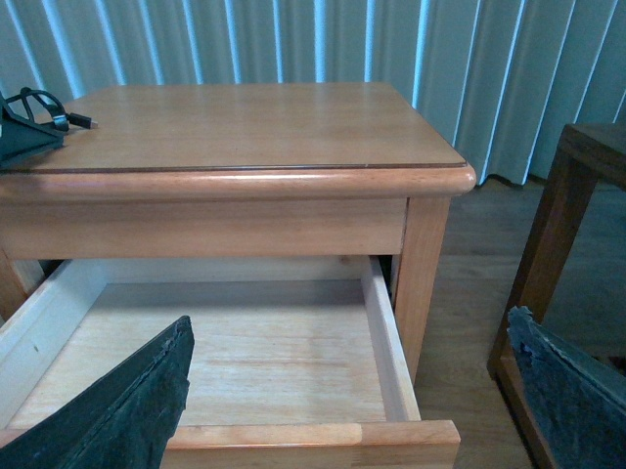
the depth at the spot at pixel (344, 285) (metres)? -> 0.488 metres
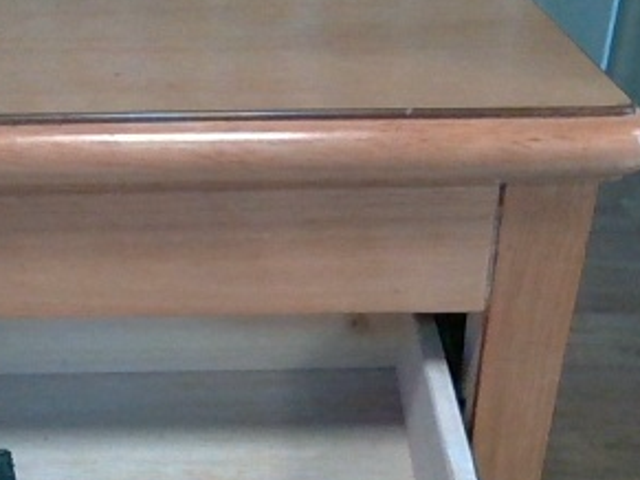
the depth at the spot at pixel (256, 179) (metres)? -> 0.322 metres
